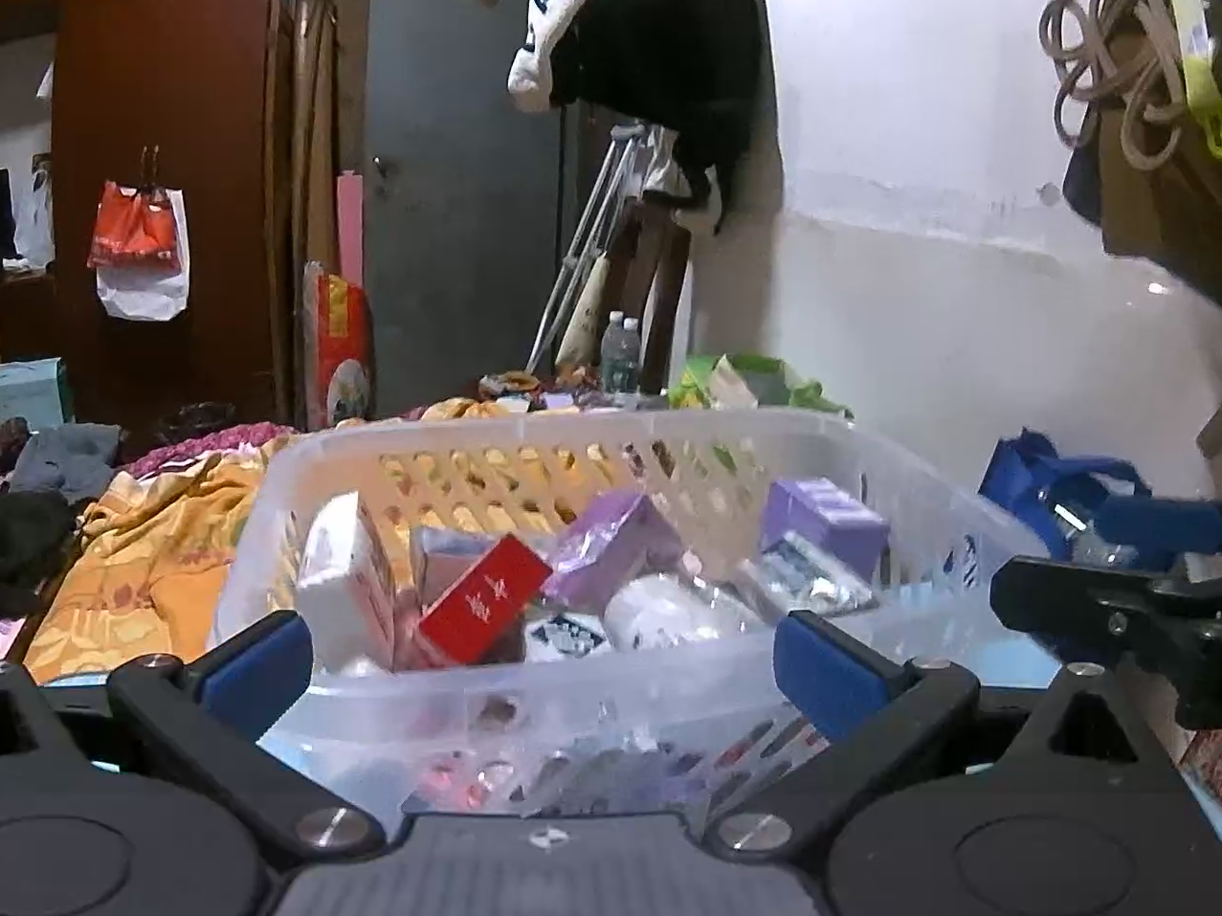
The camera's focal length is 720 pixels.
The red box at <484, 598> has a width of 1.1 inches.
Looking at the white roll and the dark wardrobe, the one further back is the dark wardrobe.
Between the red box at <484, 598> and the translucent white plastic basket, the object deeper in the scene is the translucent white plastic basket.
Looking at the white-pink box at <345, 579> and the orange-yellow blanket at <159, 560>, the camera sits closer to the white-pink box.
